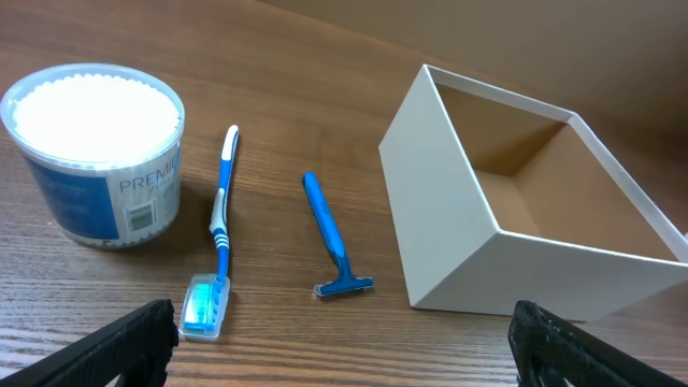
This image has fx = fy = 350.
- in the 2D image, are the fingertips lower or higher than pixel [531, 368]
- higher
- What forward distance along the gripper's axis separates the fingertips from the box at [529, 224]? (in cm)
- around 26.2 cm
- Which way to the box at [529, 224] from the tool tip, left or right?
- right
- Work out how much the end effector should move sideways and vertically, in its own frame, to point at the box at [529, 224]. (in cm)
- 20.6 cm right, 12.7 cm down
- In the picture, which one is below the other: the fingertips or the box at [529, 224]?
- the fingertips
